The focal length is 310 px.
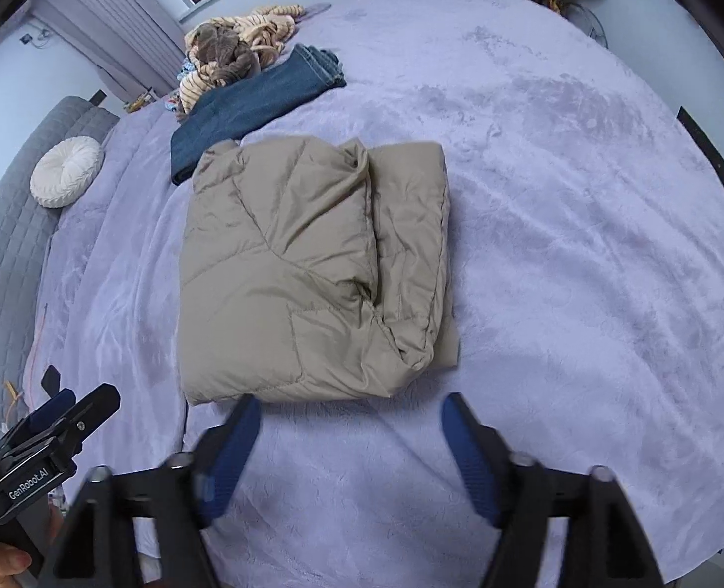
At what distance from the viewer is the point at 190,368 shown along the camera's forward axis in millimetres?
242

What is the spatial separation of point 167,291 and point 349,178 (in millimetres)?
352

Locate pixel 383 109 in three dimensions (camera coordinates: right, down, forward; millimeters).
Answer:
(37, -299, 428)

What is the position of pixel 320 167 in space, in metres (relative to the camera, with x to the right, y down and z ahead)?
(-0.037, -0.117, 0.262)

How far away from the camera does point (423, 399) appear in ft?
0.844

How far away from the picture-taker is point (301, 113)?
1.675ft

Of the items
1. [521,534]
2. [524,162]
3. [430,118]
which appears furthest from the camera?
[430,118]

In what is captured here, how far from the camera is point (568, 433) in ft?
0.658

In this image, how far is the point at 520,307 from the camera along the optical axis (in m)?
0.266

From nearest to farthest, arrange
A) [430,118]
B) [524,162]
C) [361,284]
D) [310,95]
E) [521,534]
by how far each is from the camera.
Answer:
[521,534] < [361,284] < [524,162] < [430,118] < [310,95]

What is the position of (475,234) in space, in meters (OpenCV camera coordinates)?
(0.121, -0.065, 0.308)

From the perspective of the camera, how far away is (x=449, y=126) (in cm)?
38.1

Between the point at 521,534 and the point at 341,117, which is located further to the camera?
the point at 341,117

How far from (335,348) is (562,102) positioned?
523 millimetres

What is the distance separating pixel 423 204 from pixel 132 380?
49.2cm

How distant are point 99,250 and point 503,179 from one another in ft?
2.852

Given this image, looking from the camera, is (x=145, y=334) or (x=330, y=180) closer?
(x=330, y=180)

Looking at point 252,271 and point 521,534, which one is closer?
point 521,534

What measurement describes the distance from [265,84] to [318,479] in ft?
2.535

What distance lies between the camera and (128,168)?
2.216ft

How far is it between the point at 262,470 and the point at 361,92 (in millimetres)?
612

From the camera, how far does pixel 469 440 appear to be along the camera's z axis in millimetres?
86

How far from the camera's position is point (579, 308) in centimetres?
24.6
